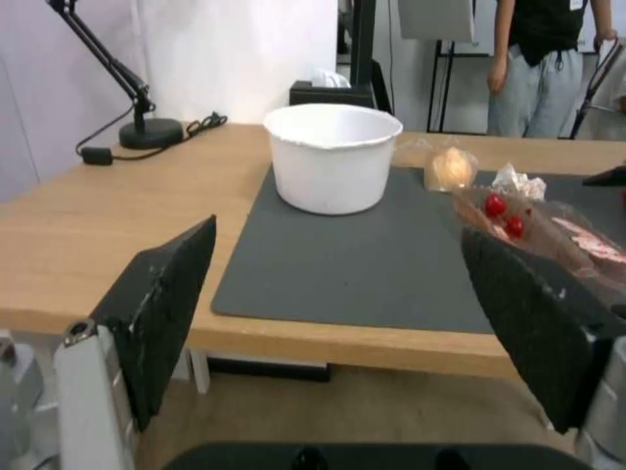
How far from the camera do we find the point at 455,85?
2.754 meters

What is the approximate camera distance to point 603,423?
0.236 ft

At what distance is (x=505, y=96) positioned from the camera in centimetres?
173.6

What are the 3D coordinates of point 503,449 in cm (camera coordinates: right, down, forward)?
(3.2, 2.7, 5.3)

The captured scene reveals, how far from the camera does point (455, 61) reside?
8.788 ft

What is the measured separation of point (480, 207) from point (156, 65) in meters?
0.865

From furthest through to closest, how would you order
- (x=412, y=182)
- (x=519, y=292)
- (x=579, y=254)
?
(x=412, y=182) → (x=579, y=254) → (x=519, y=292)

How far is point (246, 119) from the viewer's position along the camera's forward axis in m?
0.913

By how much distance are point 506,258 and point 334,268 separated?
298 mm

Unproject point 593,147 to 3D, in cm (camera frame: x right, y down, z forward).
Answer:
(71.5, -16.5, 80.4)

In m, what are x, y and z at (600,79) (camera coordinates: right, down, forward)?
(1.693, -0.685, 1.864)

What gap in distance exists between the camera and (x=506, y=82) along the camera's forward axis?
171.2 cm

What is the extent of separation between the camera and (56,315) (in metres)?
0.344

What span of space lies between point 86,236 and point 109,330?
1.536ft

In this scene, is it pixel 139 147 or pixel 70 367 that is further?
pixel 139 147

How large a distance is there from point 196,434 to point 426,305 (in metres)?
1.039

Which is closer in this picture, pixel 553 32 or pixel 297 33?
pixel 297 33

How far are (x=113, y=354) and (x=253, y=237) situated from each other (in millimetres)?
377

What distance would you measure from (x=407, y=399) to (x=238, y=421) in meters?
0.640

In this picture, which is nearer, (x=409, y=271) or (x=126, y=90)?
(x=409, y=271)

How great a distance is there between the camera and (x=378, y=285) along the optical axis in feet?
1.217

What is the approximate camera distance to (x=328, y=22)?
2.678ft

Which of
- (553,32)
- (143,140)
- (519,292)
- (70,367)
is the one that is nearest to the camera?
(70,367)
